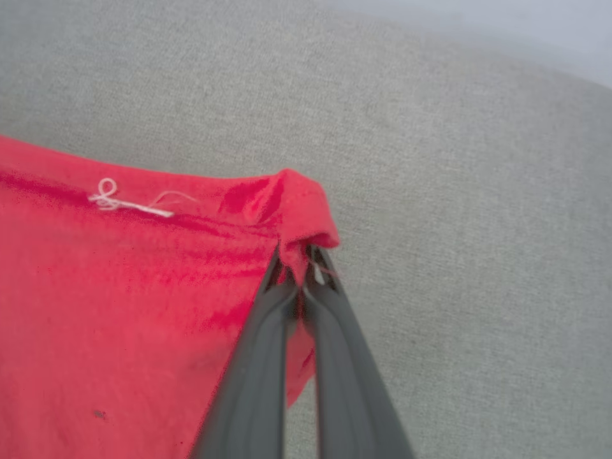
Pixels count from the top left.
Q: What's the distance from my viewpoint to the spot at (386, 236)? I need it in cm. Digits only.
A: 23.2
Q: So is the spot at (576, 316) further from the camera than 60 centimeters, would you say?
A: nope
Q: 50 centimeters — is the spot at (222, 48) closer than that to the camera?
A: yep
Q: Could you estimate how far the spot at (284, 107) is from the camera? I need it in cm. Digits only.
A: 25.1
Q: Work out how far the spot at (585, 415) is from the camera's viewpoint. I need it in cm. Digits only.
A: 22.4
